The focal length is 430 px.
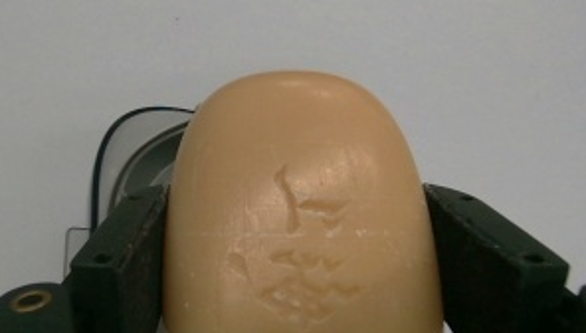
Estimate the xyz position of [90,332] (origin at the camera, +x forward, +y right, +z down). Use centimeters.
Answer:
(6.4, -3.3, 2.7)

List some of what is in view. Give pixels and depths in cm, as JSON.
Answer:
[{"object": "tan oval soap bar", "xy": [299, 199], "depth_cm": 8.1}]

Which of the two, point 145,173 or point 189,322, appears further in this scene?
point 145,173

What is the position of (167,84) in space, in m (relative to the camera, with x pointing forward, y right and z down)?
(0.222, -0.066, -0.043)

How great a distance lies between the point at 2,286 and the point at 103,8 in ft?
0.545

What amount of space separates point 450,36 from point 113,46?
7.91 inches

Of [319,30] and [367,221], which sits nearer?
[367,221]

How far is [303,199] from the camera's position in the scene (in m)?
0.081

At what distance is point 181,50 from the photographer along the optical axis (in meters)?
0.237

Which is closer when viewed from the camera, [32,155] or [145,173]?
[145,173]

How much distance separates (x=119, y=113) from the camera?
0.207m

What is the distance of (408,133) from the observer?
9.09 inches

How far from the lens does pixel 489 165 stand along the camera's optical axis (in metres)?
0.228

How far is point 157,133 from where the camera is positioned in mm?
151

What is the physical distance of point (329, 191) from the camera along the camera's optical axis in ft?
0.272

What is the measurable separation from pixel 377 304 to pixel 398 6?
252mm

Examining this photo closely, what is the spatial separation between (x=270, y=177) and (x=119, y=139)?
2.89 inches

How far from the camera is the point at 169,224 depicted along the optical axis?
0.277ft
